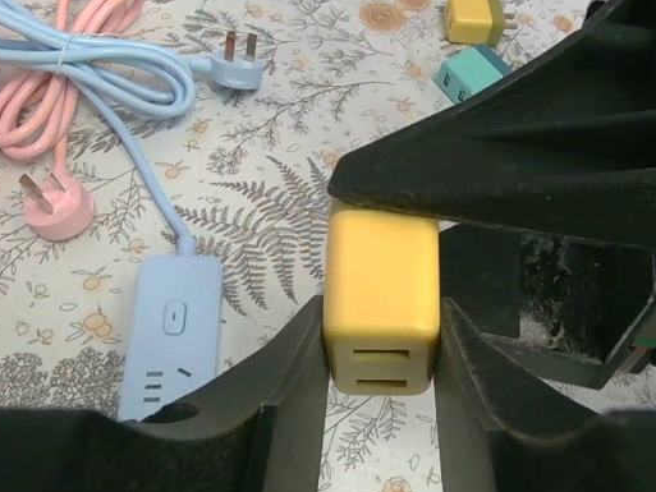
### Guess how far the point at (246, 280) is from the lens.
About 34.5 centimetres

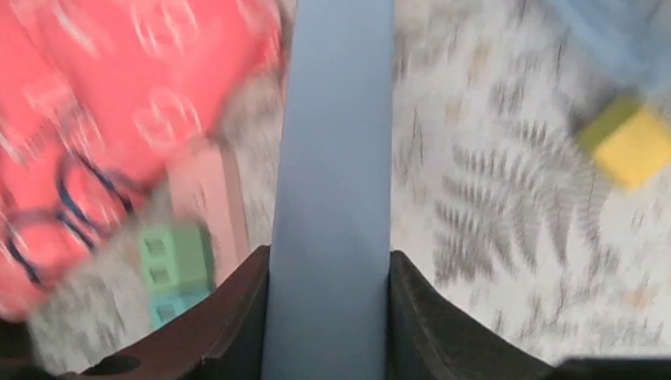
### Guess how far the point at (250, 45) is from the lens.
About 35.9 centimetres

